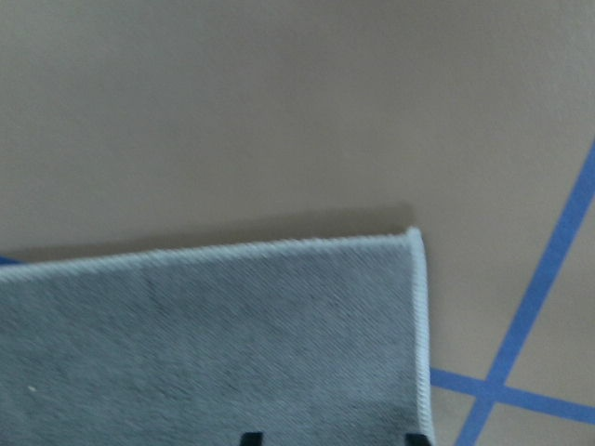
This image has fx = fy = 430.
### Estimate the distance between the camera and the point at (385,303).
That's 200 mm.

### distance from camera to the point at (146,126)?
183 mm or so.

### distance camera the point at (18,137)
Close to 186 mm.

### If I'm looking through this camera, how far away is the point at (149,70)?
That's 176 mm.

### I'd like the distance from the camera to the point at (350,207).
191 mm from the camera.

